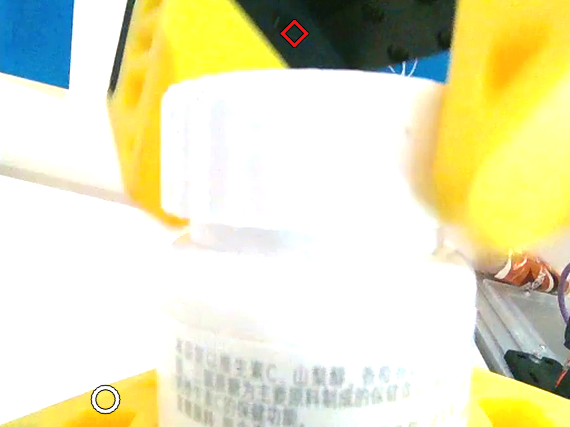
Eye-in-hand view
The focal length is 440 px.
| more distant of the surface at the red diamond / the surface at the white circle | surface at the red diamond |
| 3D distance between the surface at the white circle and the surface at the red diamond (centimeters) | 10.2 |
